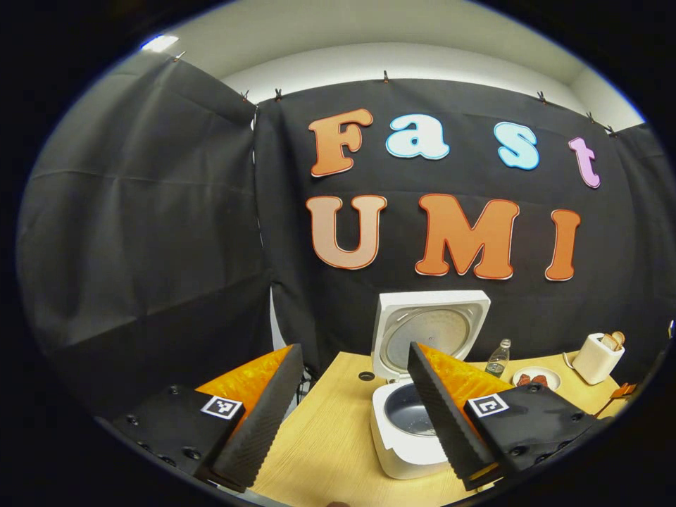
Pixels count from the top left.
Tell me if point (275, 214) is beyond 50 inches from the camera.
No
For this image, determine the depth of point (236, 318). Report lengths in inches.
28.5 inches
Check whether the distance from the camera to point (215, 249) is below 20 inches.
No
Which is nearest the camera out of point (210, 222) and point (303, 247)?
Point (210, 222)
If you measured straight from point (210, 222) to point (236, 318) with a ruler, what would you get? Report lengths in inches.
15.3 inches
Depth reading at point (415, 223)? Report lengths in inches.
27.1 inches
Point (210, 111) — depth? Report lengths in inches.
23.0 inches
